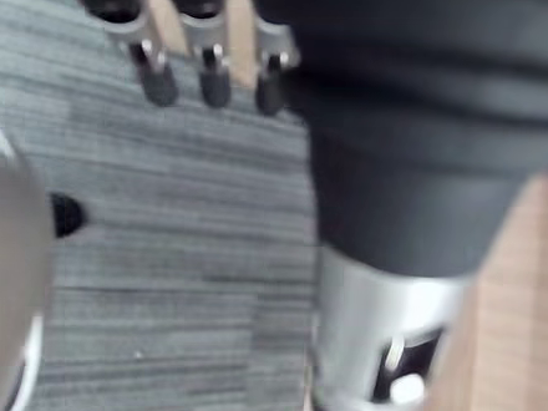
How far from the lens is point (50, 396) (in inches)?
20.98

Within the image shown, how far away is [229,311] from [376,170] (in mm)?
605

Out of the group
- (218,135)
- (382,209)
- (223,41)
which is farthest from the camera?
(218,135)

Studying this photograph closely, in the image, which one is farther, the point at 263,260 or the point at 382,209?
the point at 263,260

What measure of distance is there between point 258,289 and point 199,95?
342 millimetres

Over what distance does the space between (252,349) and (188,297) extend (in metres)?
0.15

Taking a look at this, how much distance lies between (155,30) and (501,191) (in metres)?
0.10

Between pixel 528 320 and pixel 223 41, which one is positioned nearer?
pixel 223 41

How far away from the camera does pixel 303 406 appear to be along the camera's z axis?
0.69m

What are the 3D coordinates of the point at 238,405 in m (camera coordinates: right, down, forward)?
(-0.060, 0.335, 0.644)

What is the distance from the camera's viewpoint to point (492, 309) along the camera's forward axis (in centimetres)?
75.6

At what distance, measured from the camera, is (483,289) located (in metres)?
0.78

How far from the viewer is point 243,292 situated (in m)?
0.65

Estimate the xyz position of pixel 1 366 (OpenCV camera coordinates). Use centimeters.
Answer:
(-9.8, 5.8, 13.8)

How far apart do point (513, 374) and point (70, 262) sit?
0.79 meters

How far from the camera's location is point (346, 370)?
87 millimetres

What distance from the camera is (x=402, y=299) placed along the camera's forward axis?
8.0cm

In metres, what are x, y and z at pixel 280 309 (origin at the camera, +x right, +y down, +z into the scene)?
(0.012, 0.183, 0.675)

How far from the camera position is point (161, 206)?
0.59 metres

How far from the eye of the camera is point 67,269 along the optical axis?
0.54 metres

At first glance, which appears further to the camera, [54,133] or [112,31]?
[54,133]

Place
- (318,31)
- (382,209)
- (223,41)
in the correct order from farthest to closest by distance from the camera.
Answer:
(223,41) → (382,209) → (318,31)
